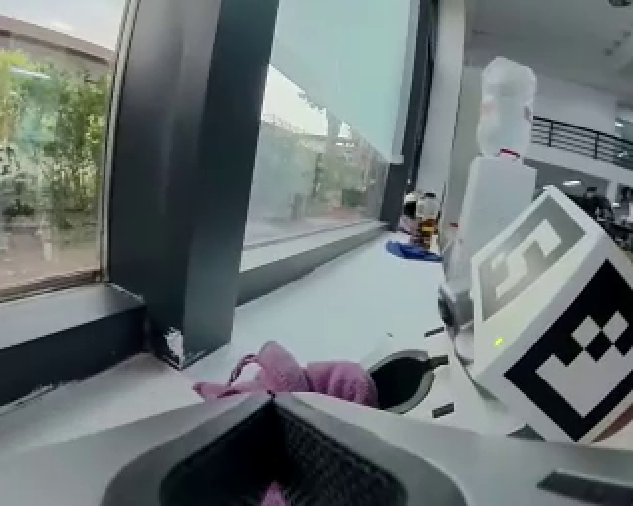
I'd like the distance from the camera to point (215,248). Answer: 23.9 cm
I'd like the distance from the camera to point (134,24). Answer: 20.7 cm
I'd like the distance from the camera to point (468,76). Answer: 225.5 cm
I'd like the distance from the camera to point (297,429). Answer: 8.6 cm
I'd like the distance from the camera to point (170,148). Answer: 20.5 cm
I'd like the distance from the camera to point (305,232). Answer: 77.2 cm
